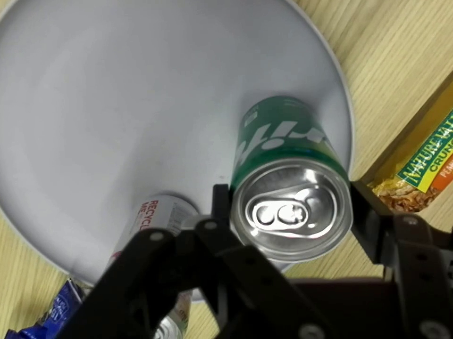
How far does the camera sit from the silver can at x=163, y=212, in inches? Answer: 9.4 in.
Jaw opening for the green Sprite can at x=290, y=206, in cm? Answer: 5.0 cm.
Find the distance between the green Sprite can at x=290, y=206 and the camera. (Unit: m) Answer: 0.149 m.
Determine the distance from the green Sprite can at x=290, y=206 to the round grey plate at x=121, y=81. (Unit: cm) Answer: 15.0 cm.
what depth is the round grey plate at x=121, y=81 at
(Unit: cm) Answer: 23.3 cm.
